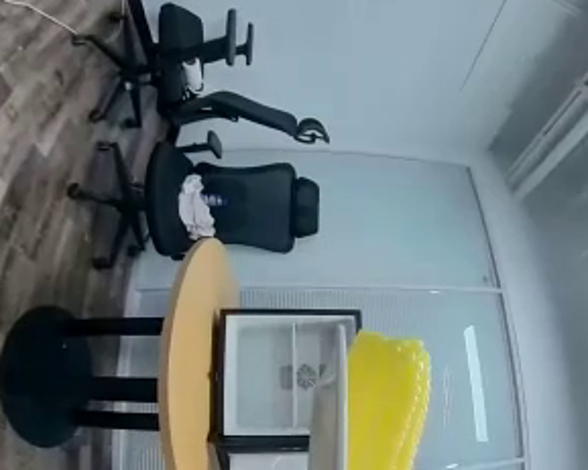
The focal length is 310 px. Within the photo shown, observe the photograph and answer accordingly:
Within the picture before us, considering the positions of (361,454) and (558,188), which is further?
(558,188)

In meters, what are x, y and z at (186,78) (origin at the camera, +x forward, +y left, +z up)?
(1.538, 0.526, 0.791)

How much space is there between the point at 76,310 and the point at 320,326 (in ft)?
3.584

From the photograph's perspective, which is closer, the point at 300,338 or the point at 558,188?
the point at 300,338

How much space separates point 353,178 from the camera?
7.191ft

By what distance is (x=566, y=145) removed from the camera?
5.605ft

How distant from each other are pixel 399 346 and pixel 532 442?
80.59 inches

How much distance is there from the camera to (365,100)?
219.5 cm

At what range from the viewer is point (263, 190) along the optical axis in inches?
70.48

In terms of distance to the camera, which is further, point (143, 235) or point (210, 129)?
point (210, 129)

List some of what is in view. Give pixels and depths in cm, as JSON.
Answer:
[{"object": "corn", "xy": [385, 407], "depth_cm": 10.4}]

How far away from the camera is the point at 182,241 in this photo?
60.25 inches

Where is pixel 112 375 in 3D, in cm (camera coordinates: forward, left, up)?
(142.2, 99.6, -67.7)

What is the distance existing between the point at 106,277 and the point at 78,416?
2.324 feet

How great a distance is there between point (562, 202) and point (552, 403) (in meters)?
1.818

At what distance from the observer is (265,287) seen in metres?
1.711

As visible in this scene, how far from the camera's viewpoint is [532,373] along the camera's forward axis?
4.701ft

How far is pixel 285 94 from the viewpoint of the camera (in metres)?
2.158
